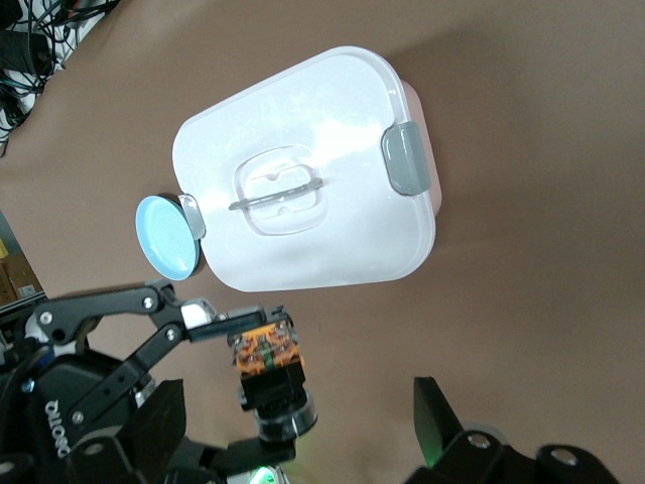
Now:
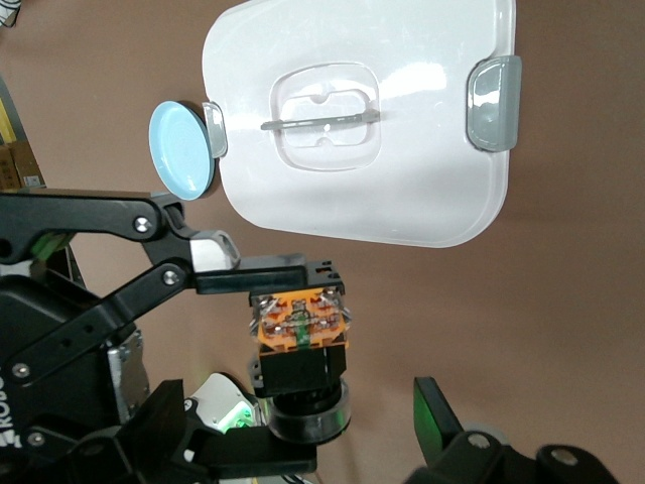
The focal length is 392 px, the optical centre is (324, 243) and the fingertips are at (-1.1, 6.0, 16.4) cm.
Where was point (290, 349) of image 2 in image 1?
[261, 371]
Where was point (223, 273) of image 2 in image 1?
[206, 326]
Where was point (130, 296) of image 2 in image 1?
[146, 352]
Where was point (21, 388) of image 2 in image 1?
[79, 431]
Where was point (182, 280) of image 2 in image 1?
[179, 335]
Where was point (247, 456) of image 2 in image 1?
[243, 457]
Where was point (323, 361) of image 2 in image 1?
[286, 376]
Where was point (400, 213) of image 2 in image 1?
[356, 257]
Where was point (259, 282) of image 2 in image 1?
[230, 327]
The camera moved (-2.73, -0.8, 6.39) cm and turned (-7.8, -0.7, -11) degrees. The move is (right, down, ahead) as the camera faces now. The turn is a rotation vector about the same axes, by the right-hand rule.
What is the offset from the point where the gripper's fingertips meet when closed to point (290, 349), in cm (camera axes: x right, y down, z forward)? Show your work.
Same point in image 1: (261, 371)
Lens distortion: small
Corrected for the turn = (261, 371) rotated by (7.8, 0.7, 11) degrees = (250, 301)
Parallax in y = 301 - 349 = -48 px
Pixels from centre = 301 - 243 = 58 px
Depth = (focal length × move down - pixels from centre × move ahead) / parallax = (392 × (-0.8) - 58 × 6.39) / (-48) = (-313.6 - 370.62) / (-48) = -684.22 / (-48) = 14.3 cm
Right of the camera = (x - centre x) × depth / focal length = (290 - 324) × 14.3 / 392 = -1.2 cm
Down from the camera = (y - centre y) × depth / focal length = (349 - 243) × 14.3 / 392 = 3.9 cm
From the fingertips = (right, down, depth) - fingertips = (-1.2, 3.9, 14.3) - (-1.1, 6.0, 16.4) = (-0.1, -2.1, -2.1) cm
Between the fingers? no
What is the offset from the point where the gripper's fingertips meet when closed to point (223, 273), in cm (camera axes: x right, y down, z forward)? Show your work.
Same point in image 1: (206, 326)
Lens distortion: small
Corrected for the turn = (206, 326) rotated by (7.8, 0.7, 11) degrees = (205, 249)
Parallax in y = 249 - 273 = -24 px
Pixels from centre = 249 - 243 = 6 px
Depth = (focal length × move down - pixels from centre × move ahead) / parallax = (392 × (-0.8) - 6 × 6.39) / (-24) = (-313.6 - 38.34) / (-24) = -351.94 / (-24) = 14.7 cm
Right of the camera = (x - centre x) × depth / focal length = (223 - 324) × 14.7 / 392 = -3.8 cm
Down from the camera = (y - centre y) × depth / focal length = (273 - 243) × 14.7 / 392 = 1.1 cm
From the fingertips = (right, down, depth) - fingertips = (-3.8, 1.1, 14.7) - (-1.1, 6.0, 16.4) = (-2.7, -4.9, -1.7) cm
Between the fingers? no
